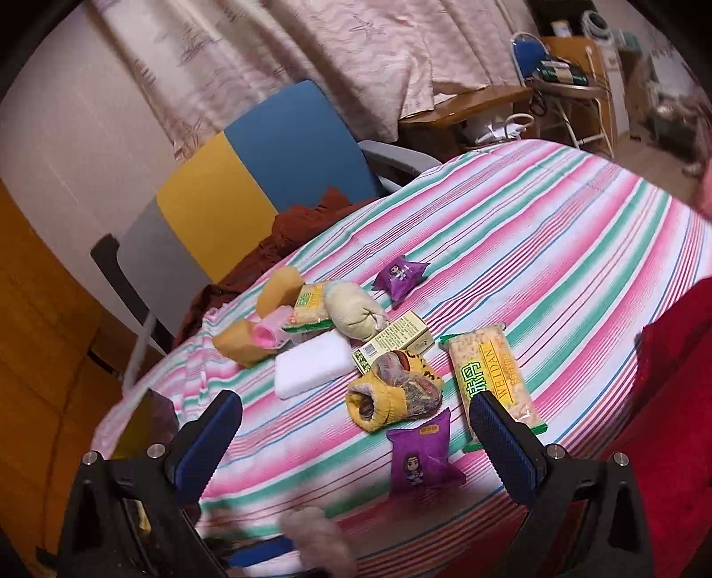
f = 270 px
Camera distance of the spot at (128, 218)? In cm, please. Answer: 95.1 centimeters.
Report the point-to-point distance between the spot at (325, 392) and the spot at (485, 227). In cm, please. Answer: 28.1 centimeters.
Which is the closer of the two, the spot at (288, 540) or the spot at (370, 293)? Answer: The spot at (288, 540).
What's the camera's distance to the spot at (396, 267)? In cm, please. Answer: 30.1 centimeters.
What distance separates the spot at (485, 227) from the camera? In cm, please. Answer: 31.5 centimeters.
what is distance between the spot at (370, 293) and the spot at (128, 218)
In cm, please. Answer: 136.1 centimeters.
